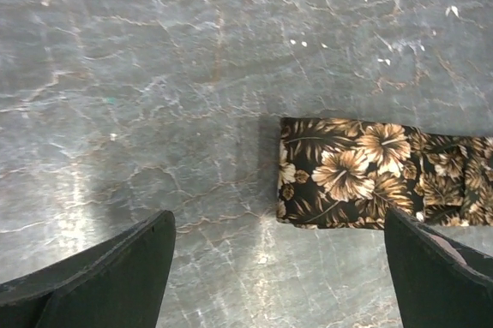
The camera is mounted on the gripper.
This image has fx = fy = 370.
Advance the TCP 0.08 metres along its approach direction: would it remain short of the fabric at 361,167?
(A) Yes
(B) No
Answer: (B) No
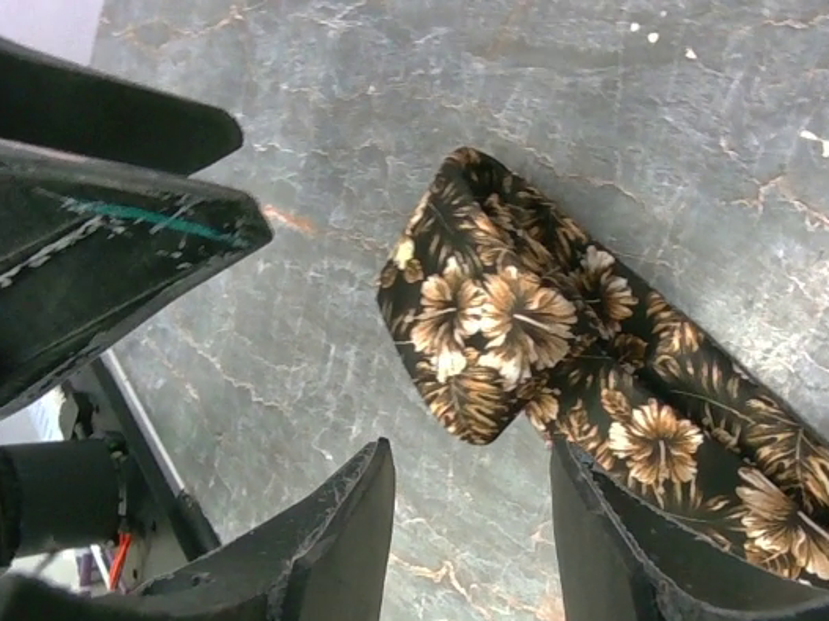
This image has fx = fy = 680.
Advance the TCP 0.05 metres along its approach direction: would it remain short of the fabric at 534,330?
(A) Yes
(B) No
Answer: (B) No
